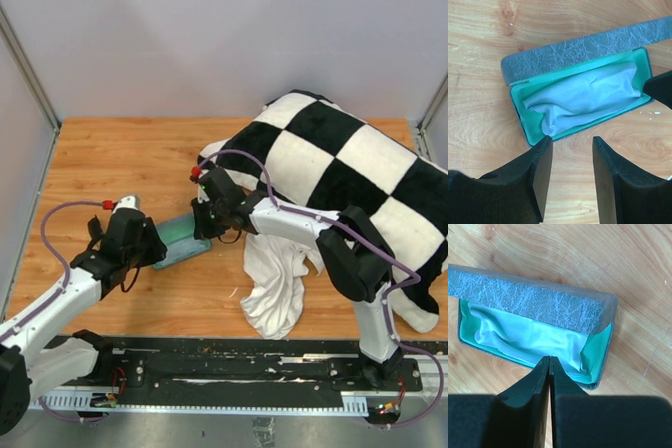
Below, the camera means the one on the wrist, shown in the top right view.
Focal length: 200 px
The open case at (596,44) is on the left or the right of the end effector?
right
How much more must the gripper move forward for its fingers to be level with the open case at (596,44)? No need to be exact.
4cm
